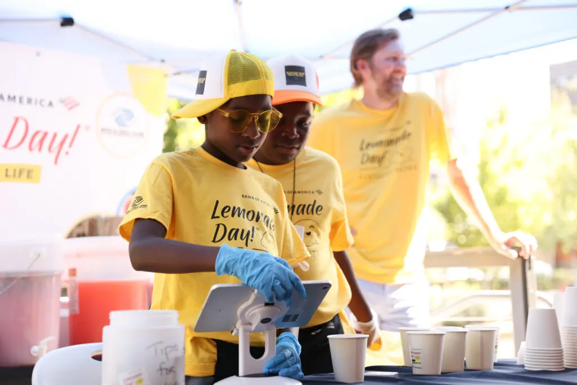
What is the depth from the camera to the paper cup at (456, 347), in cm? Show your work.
Opposite edges: (456, 328), (452, 372)
Physical size across the view ≈ 11.2 cm
Apparent size = sqrt((456 - 452)^2 + (372 - 328)^2) = 44 px
Focal length ≈ 680 px
Distance from the camera = focal length * physical size / apparent size = 680 * 11.2 / 44 = 173.1 cm
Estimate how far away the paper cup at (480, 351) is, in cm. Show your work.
Opposite edges: (481, 326), (481, 370)
Physical size across the view ≈ 11.2 cm
Apparent size = 370 - 326 = 44 px
Distance from the camera = focal length * physical size / apparent size = 680 * 11.2 / 44 = 173.1 cm
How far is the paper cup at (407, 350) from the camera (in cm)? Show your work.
Opposite edges: (410, 327), (410, 366)
Physical size across the view ≈ 10.3 cm
Apparent size = 366 - 327 = 39 px
Distance from the camera = focal length * physical size / apparent size = 680 * 10.3 / 39 = 179.6 cm
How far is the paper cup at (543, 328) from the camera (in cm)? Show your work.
Opposite edges: (543, 308), (543, 348)
Physical size across the view ≈ 10.3 cm
Apparent size = 348 - 308 = 40 px
Distance from the camera = focal length * physical size / apparent size = 680 * 10.3 / 40 = 175.1 cm
